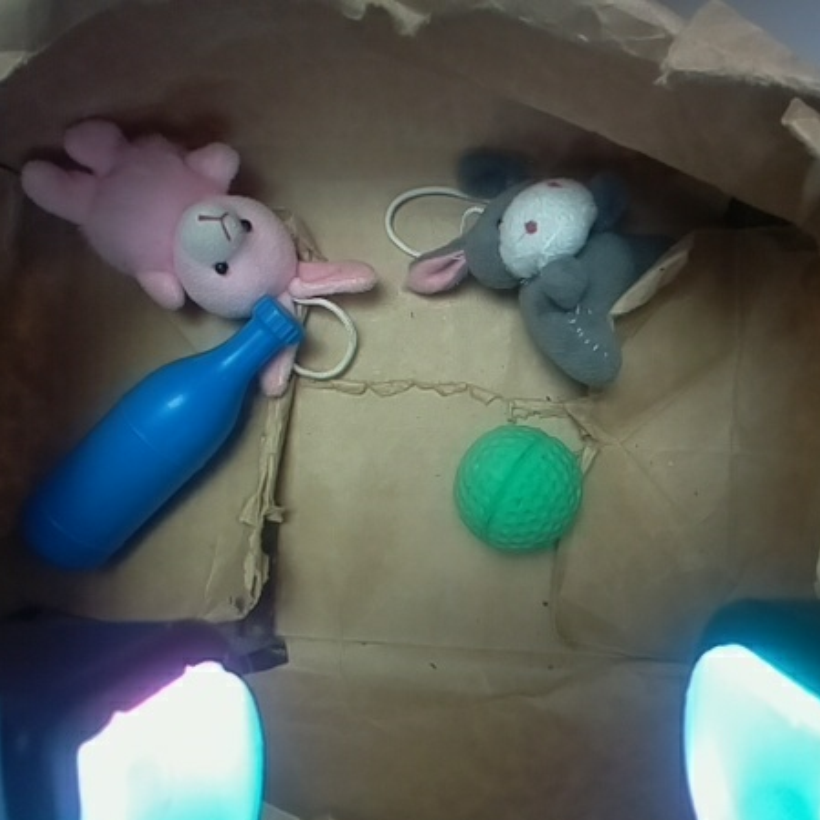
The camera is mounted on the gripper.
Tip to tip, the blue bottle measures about 0.107 m.
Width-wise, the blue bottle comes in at 0.031 m.
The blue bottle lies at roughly 0.177 m from the camera.
